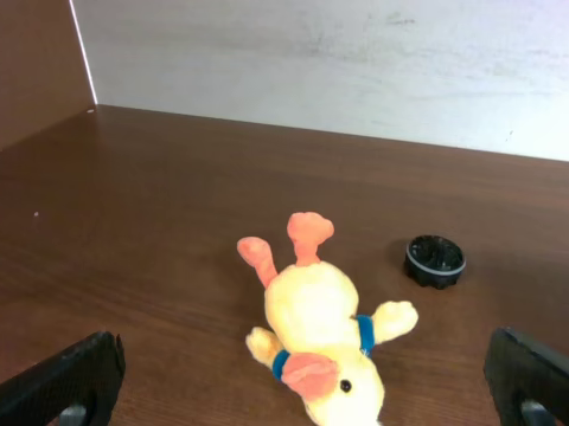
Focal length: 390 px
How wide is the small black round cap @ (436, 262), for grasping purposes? 5.1 cm
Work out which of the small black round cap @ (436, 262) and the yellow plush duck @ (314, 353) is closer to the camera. the yellow plush duck
